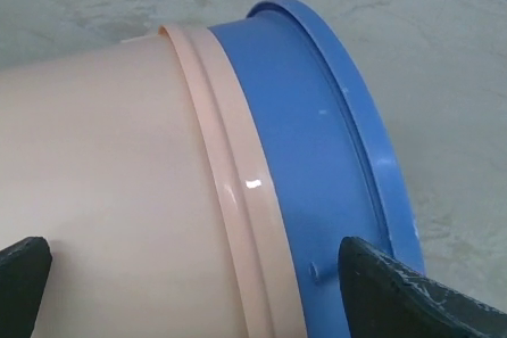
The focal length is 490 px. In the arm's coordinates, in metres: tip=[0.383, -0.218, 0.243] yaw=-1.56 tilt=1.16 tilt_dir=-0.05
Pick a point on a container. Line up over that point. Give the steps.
Container: at (154, 150)
Going straight down, the gripper lands at: (193, 248)
Offset right in the picture: about -0.014 m
Offset up in the picture: about 0.032 m
Picture right, in the arm's axes = (cos(yaw), sin(yaw)) = (cos(-1.56), sin(-1.56)) = (0.011, -1.000)
Picture up, in the arm's axes = (-sin(yaw), cos(yaw)) = (1.000, 0.011)
Move = offset right * picture right + offset up * picture up = -0.014 * (0.011, -1.000) + 0.032 * (1.000, 0.011) = (0.032, 0.014) m
Target = tip + move = (0.383, -0.218) + (0.032, 0.014) = (0.415, -0.204) m
Distance to move = sqrt(0.032^2 + 0.014^2) = 0.035 m
Lined up already (within 0.02 m)? 0.035 >= 0.02, so no
